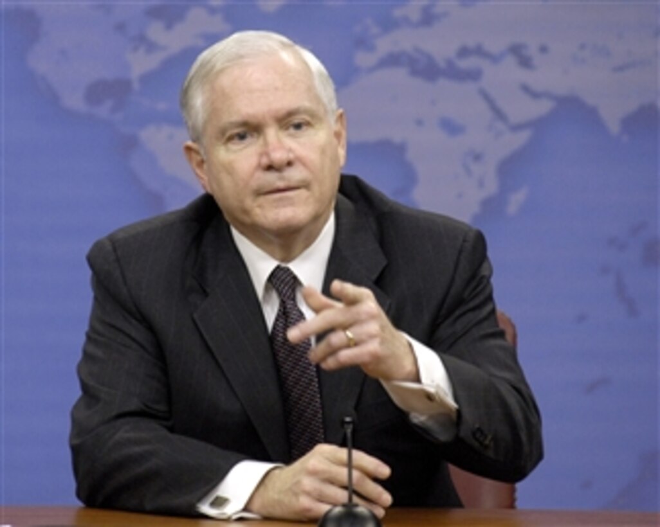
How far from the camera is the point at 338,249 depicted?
5.20m

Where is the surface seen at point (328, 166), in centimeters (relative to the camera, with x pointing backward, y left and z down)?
(-506, 0, -17)

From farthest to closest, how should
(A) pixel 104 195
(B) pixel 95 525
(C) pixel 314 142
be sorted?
(A) pixel 104 195 > (C) pixel 314 142 > (B) pixel 95 525

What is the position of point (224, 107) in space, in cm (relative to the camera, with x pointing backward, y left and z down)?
(-508, 19, -28)

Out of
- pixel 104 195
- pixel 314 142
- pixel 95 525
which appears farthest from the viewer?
pixel 104 195

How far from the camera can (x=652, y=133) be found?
7.20 meters

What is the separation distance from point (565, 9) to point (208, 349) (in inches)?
98.3

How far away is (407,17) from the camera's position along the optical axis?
280 inches

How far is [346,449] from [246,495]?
186 millimetres

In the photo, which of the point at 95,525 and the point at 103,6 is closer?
the point at 95,525

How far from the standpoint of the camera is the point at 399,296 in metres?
5.13

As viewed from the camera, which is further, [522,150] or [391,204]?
[522,150]

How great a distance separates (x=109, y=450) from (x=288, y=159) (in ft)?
2.08

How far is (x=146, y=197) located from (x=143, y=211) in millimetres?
35

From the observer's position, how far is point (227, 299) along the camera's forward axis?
16.7ft

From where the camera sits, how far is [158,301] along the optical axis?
5.11m

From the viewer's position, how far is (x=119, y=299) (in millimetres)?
5164

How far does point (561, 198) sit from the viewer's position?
283 inches

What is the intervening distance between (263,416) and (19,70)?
7.68 feet

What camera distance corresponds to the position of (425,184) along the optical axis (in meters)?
7.16

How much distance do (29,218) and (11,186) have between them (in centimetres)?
9

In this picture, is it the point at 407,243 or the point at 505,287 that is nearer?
the point at 407,243

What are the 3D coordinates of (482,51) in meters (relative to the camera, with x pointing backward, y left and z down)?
(-7.14, -0.38, -0.53)
